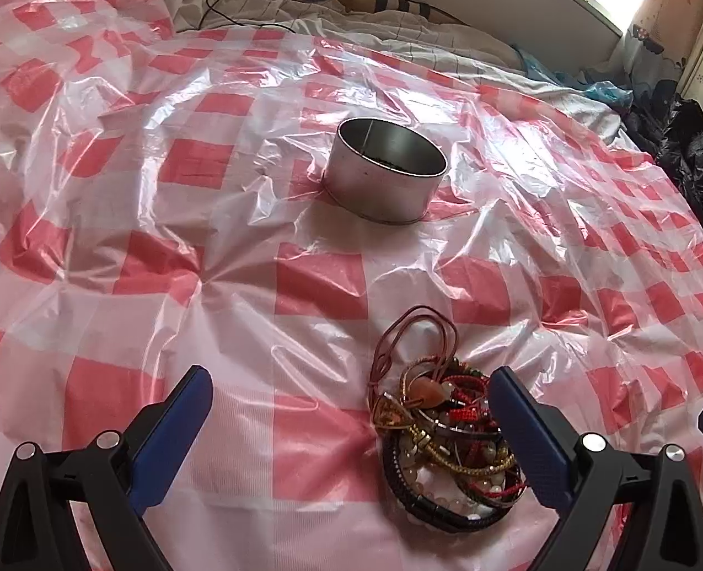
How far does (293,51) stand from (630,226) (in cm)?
63.0

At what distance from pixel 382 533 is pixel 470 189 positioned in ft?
1.024

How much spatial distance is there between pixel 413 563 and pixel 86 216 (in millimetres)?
296

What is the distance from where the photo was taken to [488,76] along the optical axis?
62.6 cm

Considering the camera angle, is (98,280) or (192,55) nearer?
(98,280)

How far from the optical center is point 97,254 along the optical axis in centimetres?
18.4

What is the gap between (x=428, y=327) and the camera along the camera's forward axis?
0.679 ft

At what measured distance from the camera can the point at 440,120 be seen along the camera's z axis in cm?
43.5

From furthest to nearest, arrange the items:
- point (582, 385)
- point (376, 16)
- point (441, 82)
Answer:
point (376, 16)
point (441, 82)
point (582, 385)

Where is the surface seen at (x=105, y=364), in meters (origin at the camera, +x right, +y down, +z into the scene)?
(-0.123, 0.041, 0.135)

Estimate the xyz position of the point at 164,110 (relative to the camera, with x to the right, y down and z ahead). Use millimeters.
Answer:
(-185, -172, 267)

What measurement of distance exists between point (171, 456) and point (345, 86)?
49.2 cm

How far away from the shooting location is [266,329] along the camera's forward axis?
0.189 metres

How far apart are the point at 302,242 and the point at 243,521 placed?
175 mm

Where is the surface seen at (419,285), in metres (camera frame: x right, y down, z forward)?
(0.045, 0.000, 0.222)

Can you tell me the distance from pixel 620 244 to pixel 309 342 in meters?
0.441

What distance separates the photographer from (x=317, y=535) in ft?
0.371

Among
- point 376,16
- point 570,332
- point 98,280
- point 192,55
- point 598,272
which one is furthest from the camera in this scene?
point 376,16

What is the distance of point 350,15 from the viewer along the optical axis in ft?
2.294

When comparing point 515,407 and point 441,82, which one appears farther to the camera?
point 441,82

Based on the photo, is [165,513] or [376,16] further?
[376,16]

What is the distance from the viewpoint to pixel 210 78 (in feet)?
1.081

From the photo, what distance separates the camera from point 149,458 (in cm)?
6.5
